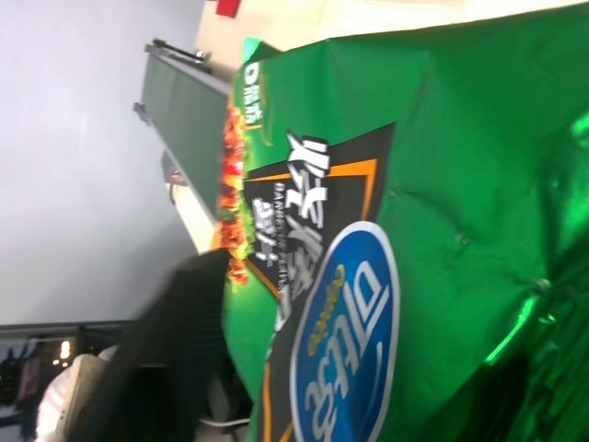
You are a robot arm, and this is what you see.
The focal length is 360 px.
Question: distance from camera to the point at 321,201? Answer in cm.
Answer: 9.7

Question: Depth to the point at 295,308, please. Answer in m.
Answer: 0.108

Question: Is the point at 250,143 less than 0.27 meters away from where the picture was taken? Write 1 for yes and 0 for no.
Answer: 1

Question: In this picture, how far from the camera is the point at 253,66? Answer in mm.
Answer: 120

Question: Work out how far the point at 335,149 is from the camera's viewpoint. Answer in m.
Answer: 0.088

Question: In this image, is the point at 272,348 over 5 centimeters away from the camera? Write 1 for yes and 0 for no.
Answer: 1

